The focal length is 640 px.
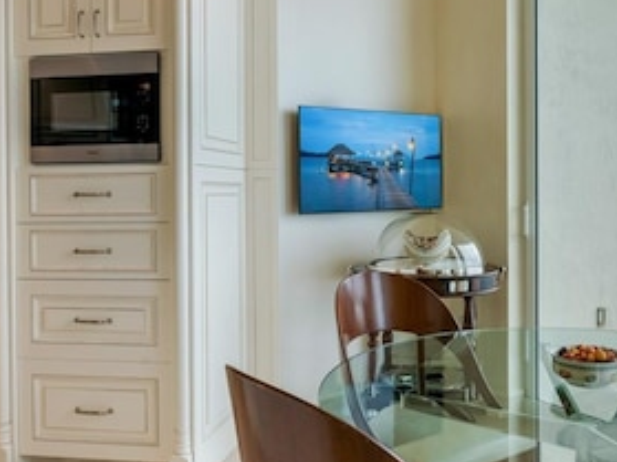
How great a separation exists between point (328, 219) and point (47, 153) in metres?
1.46

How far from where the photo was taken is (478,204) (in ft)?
11.8

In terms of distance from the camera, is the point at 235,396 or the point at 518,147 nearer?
the point at 235,396

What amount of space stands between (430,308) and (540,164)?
5.17 feet

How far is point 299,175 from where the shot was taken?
341 centimetres

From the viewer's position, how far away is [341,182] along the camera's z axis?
11.4 feet

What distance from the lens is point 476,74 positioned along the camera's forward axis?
355 cm

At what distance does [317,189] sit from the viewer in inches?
135

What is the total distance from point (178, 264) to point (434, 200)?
166 cm

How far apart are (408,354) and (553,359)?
43cm

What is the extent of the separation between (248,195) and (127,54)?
0.98 metres

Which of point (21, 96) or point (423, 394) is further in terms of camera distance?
point (21, 96)

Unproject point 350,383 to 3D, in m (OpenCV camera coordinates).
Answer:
(0.12, 0.39, 1.70)

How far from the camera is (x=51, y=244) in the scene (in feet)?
9.24

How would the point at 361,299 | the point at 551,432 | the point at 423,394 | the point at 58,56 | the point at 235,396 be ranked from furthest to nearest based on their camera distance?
the point at 58,56
the point at 361,299
the point at 423,394
the point at 551,432
the point at 235,396

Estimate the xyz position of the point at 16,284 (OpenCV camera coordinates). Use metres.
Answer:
(-1.21, 0.21, 2.85)

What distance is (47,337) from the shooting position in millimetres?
2846

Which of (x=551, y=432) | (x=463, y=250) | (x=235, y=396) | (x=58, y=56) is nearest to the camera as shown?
(x=235, y=396)

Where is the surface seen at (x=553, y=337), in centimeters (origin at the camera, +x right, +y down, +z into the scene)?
(86, 37, 219)

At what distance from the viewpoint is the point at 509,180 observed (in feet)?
11.3

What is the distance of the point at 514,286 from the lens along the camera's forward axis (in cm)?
348

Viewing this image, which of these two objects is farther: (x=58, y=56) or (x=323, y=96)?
(x=323, y=96)

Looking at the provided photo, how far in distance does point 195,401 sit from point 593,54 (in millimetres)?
2718
